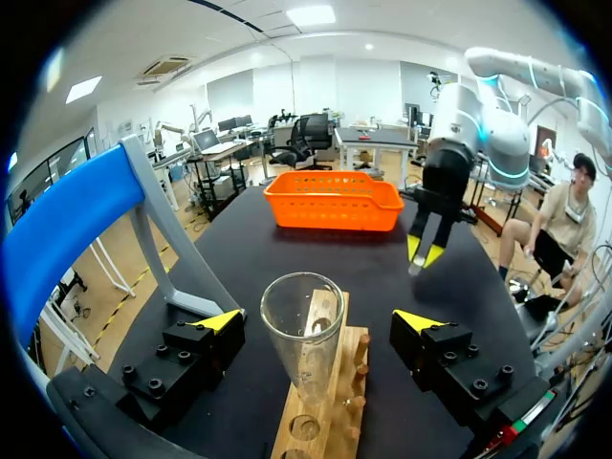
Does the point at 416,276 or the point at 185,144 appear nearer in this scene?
the point at 416,276

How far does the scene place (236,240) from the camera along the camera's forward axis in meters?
0.424

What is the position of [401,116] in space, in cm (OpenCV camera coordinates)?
(210.6, -302.7, 402.1)

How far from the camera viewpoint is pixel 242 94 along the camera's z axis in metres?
4.275

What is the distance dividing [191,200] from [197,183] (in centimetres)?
26.4

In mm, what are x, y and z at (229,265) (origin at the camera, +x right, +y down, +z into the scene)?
(-162, 50, 360)

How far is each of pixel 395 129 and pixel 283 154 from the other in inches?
135.18

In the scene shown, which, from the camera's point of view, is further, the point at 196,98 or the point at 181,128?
the point at 196,98

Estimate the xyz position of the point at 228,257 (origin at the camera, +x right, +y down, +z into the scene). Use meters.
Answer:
(-0.174, 0.037, 0.377)

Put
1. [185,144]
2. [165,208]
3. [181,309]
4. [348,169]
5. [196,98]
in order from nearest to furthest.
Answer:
[165,208], [181,309], [348,169], [185,144], [196,98]

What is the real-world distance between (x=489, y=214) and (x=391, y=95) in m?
3.645

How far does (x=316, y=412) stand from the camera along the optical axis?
105 mm

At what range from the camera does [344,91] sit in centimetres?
386.5

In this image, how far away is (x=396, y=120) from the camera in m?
4.108

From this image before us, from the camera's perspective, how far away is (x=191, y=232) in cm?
192.6

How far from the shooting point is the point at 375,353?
0.711ft

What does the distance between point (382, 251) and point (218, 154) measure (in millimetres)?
1845

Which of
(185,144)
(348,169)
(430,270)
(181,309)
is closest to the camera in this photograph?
(181,309)

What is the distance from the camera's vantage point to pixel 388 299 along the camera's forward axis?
0.283 metres

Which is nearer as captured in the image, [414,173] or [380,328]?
[380,328]

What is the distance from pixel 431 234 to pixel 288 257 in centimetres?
32.0

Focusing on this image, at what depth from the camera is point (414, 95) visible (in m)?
3.630

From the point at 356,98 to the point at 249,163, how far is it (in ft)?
9.675
